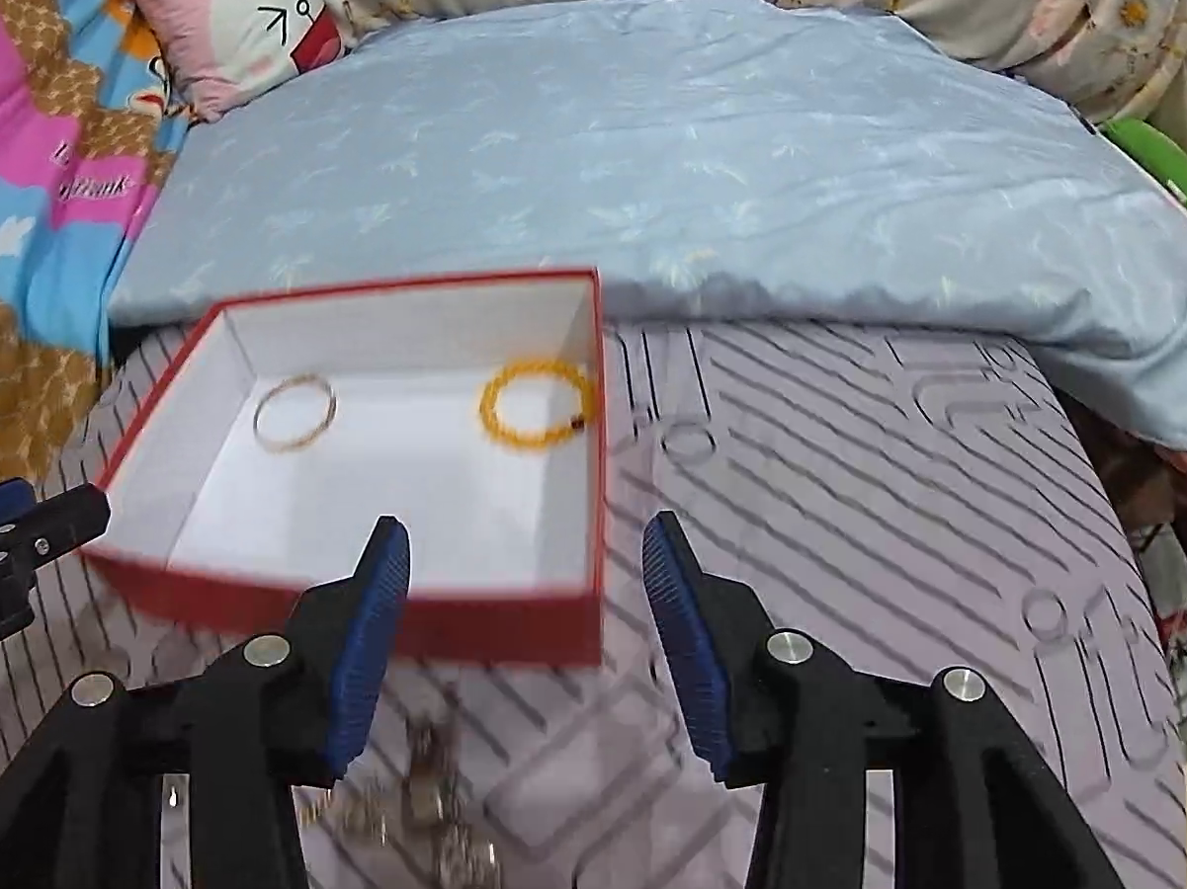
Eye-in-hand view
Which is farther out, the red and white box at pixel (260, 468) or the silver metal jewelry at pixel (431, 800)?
The red and white box.

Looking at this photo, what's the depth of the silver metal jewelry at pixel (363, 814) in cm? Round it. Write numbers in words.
Eighteen centimetres.

